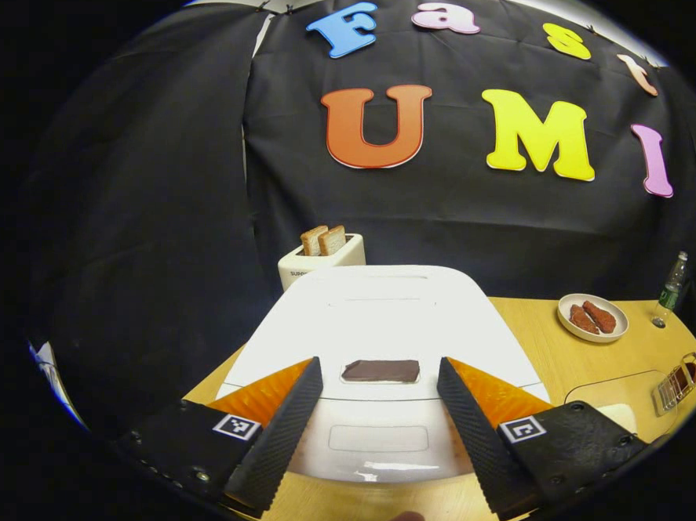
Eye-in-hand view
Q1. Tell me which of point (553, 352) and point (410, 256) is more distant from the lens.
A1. Point (410, 256).

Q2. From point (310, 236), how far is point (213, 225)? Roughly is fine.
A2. 357 mm.

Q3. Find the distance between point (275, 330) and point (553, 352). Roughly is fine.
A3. 441 mm.

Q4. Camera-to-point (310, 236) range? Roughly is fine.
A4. 470 mm.

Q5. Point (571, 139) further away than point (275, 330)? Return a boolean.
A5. True

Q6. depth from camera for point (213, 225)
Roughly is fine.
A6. 632 mm.

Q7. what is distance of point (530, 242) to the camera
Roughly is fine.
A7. 531 mm.

